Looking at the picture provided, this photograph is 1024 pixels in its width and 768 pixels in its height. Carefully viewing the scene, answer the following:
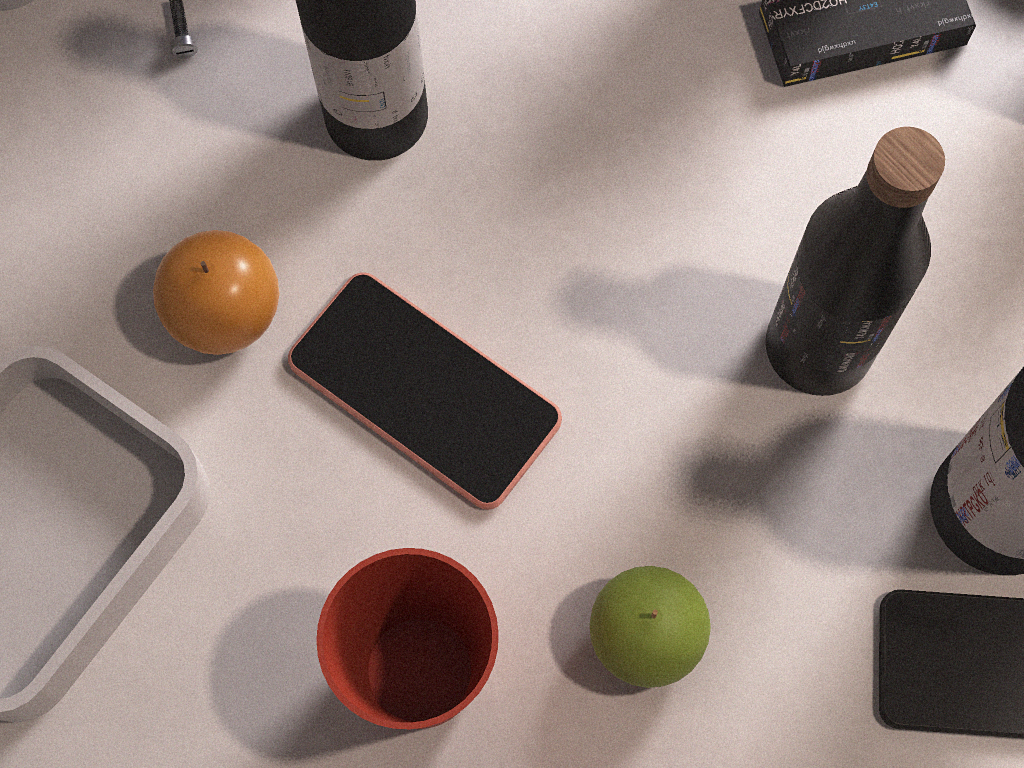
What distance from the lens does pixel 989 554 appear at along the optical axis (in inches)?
34.31

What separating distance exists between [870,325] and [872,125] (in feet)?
0.65

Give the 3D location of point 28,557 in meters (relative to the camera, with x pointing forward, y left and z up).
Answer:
(0.903, 0.255, -0.092)

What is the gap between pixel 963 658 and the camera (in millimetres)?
878

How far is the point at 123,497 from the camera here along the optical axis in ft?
3.00

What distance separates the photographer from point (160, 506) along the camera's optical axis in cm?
91.2

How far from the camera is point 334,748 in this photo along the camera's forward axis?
0.87m

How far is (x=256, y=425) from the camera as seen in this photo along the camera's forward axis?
0.93 meters

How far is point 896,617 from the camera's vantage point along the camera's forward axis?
2.903 feet

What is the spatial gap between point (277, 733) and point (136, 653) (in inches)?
3.37

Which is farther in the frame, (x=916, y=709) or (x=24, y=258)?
(x=24, y=258)

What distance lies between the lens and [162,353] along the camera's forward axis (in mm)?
942

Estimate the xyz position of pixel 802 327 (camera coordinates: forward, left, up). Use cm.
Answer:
(86.1, -14.6, 2.8)

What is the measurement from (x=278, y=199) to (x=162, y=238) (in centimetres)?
6.9

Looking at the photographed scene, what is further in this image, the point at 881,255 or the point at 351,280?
the point at 351,280

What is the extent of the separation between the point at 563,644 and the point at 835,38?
0.38 meters

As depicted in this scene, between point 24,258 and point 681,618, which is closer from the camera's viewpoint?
point 681,618
